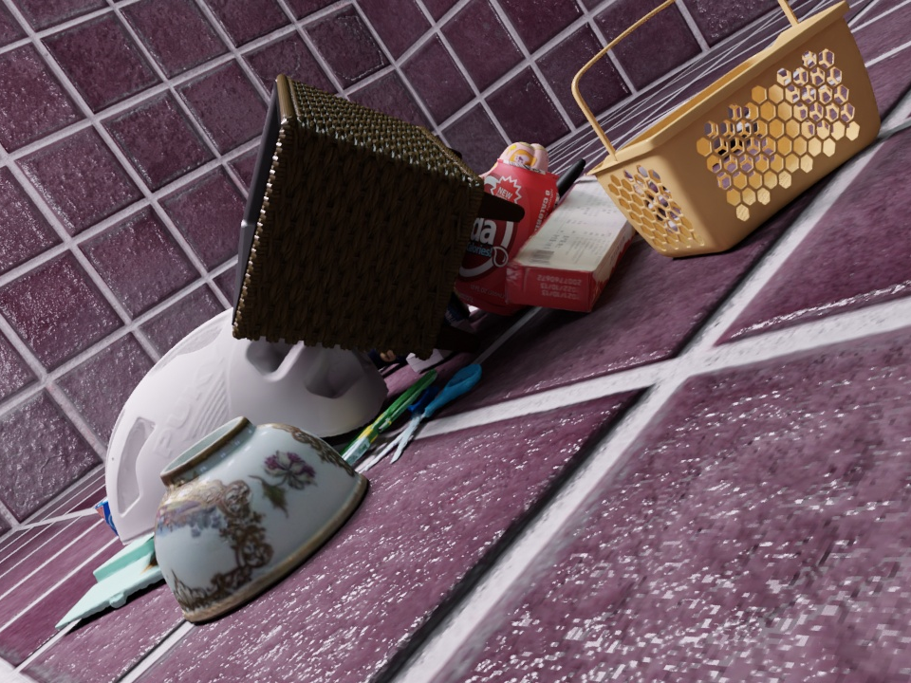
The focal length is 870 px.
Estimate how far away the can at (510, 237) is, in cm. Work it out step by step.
Edges: (526, 166), (481, 309)
Physical size across the line of sight ≈ 14.8 cm
Size in pixels = √((526 − 481)² + (309 − 166)²) = 150 px
Depth = focal length × physical size ÷ size in pixels = 870 × 14.8 ÷ 150 = 85.8 cm
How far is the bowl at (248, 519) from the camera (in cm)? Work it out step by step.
Edges: (165, 581), (340, 454)
Physical size across the line of sight ≈ 15.6 cm
Size in pixels = √((340 − 165)² + (581 − 454)²) = 216 px
Depth = focal length × physical size ÷ size in pixels = 870 × 15.6 ÷ 216 = 62.8 cm
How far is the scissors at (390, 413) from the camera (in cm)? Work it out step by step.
Edges: (432, 370), (345, 461)
Physical size across the line of sight ≈ 10.2 cm
Size in pixels = √((432 − 345)² + (461 − 370)²) = 126 px
Depth = focal length × physical size ÷ size in pixels = 870 × 10.2 ÷ 126 = 70.4 cm
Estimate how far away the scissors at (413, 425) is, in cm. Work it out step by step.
Edges: (368, 469), (479, 363)
Physical size across the line of sight ≈ 12.5 cm
Size in pixels = √((479 − 368)² + (469 − 363)²) = 153 px
Depth = focal length × physical size ÷ size in pixels = 870 × 12.5 ÷ 153 = 71.1 cm
